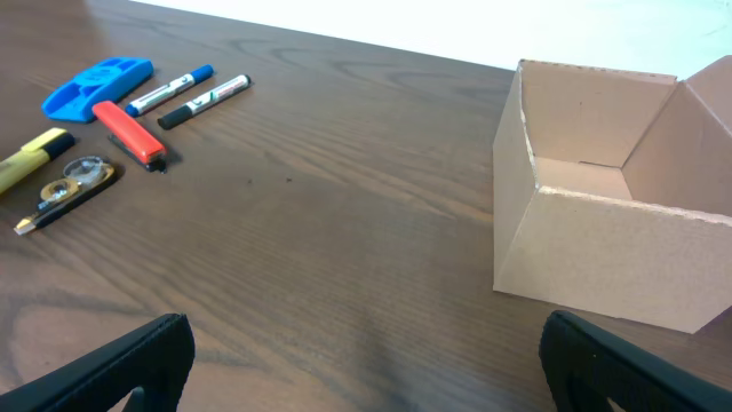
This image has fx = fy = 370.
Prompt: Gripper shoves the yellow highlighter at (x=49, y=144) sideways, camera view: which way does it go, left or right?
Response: Left.

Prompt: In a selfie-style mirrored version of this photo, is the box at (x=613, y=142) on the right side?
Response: No.

